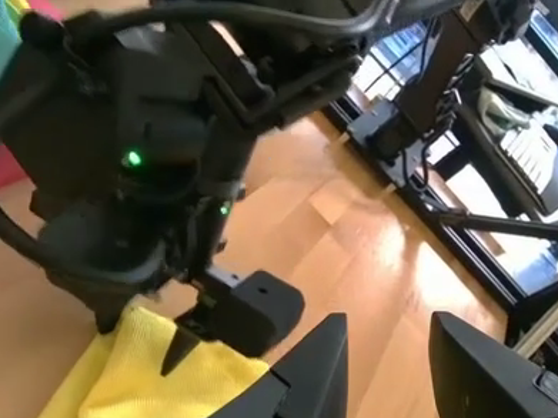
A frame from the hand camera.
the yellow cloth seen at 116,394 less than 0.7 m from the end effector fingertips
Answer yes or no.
yes
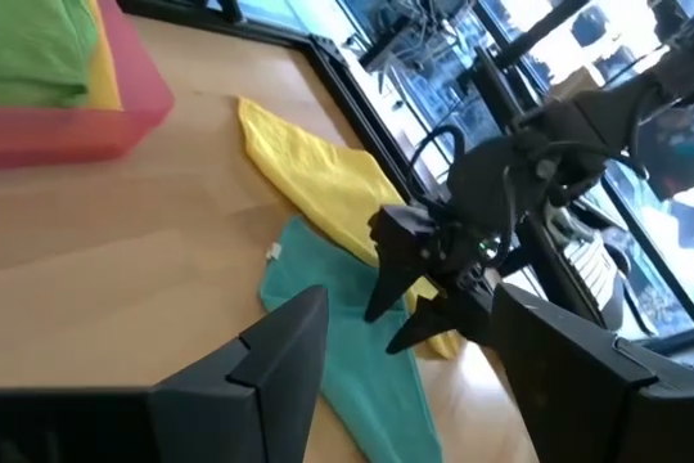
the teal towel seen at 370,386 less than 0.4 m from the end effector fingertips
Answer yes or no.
yes
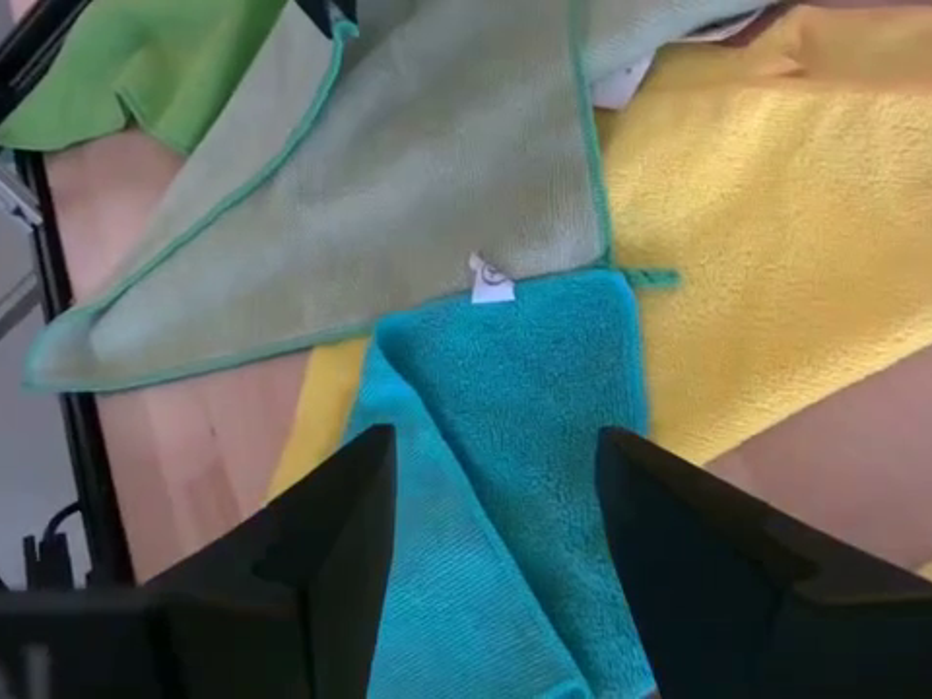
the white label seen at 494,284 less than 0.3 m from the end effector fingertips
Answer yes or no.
yes
